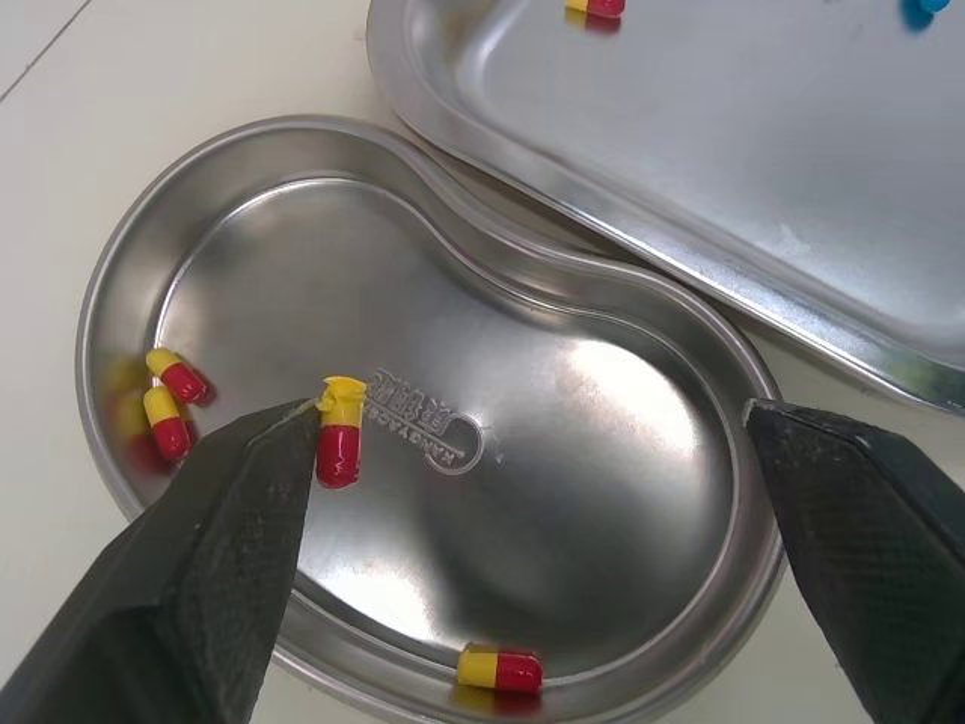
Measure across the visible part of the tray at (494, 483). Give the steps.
Real span ~ 17.3 cm
Edge pixels: (95, 273), (754, 620)
Span in pixels = sqrt((754 - 95)**2 + (620 - 273)**2) = 745 px
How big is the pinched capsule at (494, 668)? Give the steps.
Real span ~ 1.9 cm
Edge pixels: (458, 663), (541, 675)
Span in pixels = sqrt((541 - 458)**2 + (675 - 663)**2) = 84 px
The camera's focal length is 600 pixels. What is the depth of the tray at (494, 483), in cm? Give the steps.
Depth = focal length * real span / span in pixels = 600 * 17.3 / 745 = 13.9 cm
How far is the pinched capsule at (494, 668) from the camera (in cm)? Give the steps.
Depth = focal length * real span / span in pixels = 600 * 1.9 / 84 = 13.6 cm
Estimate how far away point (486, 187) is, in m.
0.150
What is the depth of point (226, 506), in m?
0.064
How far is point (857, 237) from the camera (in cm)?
16.1
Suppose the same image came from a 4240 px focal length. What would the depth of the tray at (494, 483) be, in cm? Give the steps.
Depth = focal length * real span / span in pixels = 4240 * 17.3 / 745 = 98.5 cm
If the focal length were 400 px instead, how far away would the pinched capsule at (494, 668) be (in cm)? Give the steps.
Depth = focal length * real span / span in pixels = 400 * 1.9 / 84 = 9.0 cm
